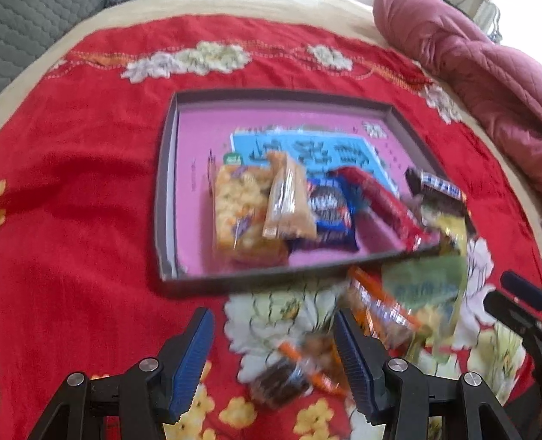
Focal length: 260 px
what's the gap in depth from the small dark candy at 282,380 to the surface at 411,145 Answer: 17.2 cm
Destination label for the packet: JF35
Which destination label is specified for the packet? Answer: JF35
Could you work out the distance between the pale green packet at 427,290 and the red bar at 385,209? Answer: 7.9 cm
Of the orange packet at 380,311 and the red flowered cloth at 68,166, which is a longer way from the camera? Answer: the red flowered cloth
How far away does the surface at 92,176 sit from the point where this was shot? Answer: 20.8 cm
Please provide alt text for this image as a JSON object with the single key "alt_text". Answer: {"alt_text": "Assorted wrapped packets in and around an open pink-lined box on a red floral cloth, with black gripper fingers at the lower edge."}
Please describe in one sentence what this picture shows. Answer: A dark-rimmed box with a pink interior holds several wrapped packets on a red flowered cloth, with more packets lying beside it and dark gripper fingers visible in the foreground.
